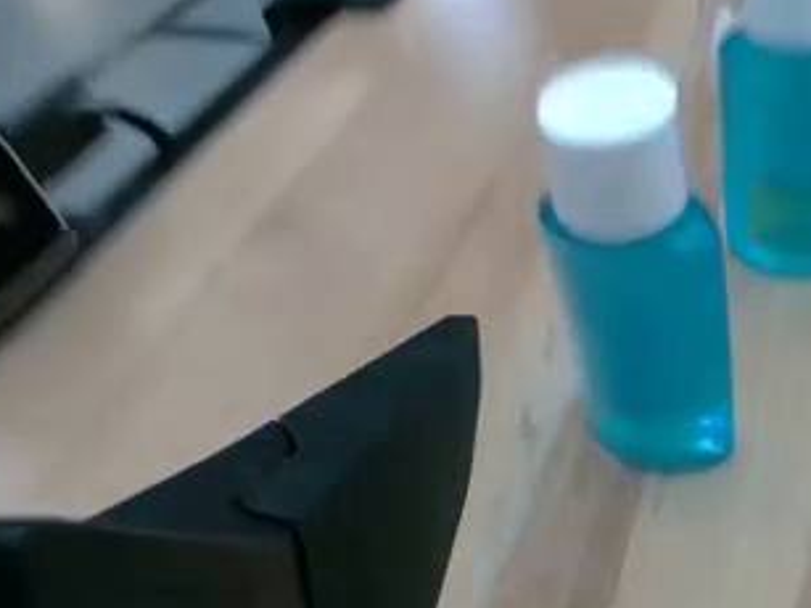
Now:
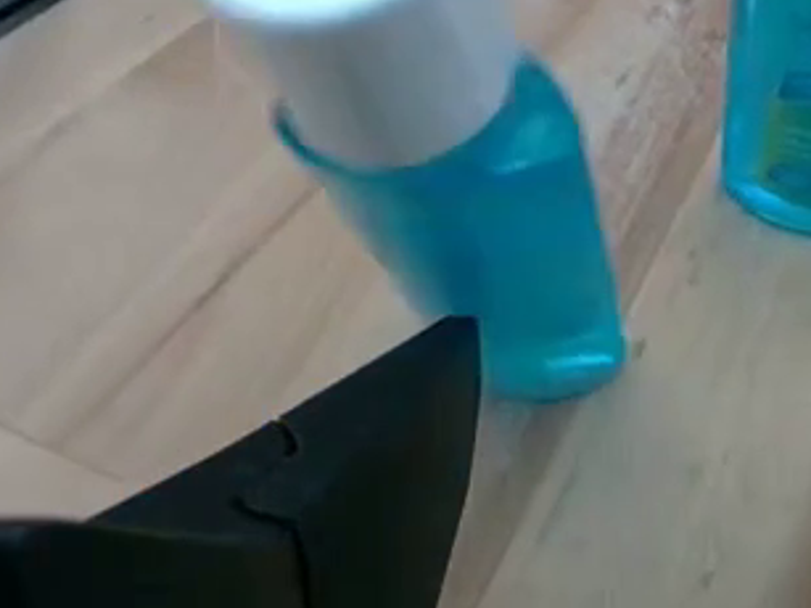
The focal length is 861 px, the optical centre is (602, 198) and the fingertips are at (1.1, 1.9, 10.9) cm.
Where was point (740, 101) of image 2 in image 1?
[736, 190]
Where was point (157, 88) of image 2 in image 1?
[268, 243]
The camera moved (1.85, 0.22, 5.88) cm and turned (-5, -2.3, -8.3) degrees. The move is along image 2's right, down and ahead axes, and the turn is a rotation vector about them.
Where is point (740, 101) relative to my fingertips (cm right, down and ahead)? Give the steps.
Match in image 1: (736, 190)
Lens distortion: small
With the camera's turn undone = (736, 190) rotated by (5, 2.3, 8.3) degrees = (777, 137)
Disparity in x = 777 - 740 = 37 px
Pixels from centre = 777 - 602 = 175 px
Depth = (focal length · move right - pixels from centre · move ahead) / disparity = (861 · 1.85 - 175 · 5.88) / 37 = (1592.85 - 1029) / 37 = 563.85 / 37 = 15.2 cm
Right of the camera = (x - centre x) · depth / focal length = (740 - 602) · 15.2 / 861 = 2.4 cm
Down from the camera = (y - centre y) · depth / focal length = (101 - 198) · 15.2 / 861 = -1.7 cm
Offset = (right, down, depth) - fingertips = (2.4, -1.7, 15.2) - (1.1, 1.9, 10.9) = (1.3, -3.6, 4.3) cm
Between the fingers? no
